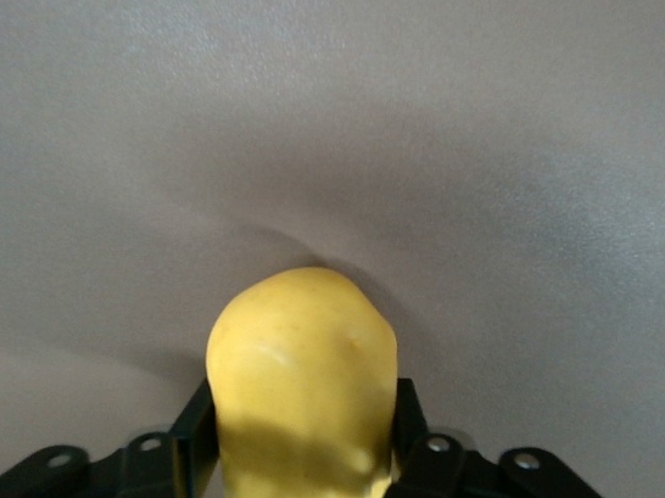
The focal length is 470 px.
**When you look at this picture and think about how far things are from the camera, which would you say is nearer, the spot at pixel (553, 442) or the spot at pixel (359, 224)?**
The spot at pixel (359, 224)

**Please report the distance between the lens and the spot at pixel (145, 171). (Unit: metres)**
0.141 m

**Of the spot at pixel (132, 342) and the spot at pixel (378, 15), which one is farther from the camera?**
The spot at pixel (132, 342)

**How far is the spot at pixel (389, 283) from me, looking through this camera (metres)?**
0.149 m

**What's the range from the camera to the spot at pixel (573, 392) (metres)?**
0.160 m

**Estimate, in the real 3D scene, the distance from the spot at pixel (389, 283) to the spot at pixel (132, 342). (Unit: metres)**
0.088 m

